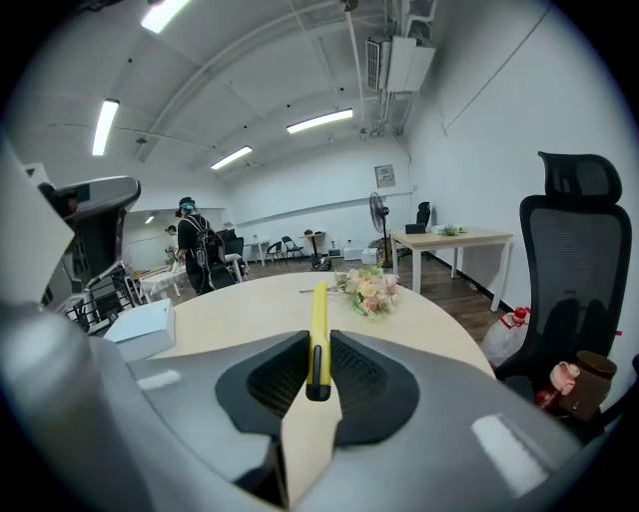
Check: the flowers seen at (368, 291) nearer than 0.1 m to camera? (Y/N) N
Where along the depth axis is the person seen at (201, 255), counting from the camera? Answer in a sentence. Seen from the camera, the person seen at (201, 255) lies at a depth of 1.31 m.
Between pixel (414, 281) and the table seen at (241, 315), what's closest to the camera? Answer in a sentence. Of pixel (414, 281) and the table seen at (241, 315), the one in front from the camera's view is the table seen at (241, 315).
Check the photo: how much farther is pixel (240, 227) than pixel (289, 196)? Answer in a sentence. In this image, pixel (240, 227) is behind pixel (289, 196) by roughly 0.77 m.
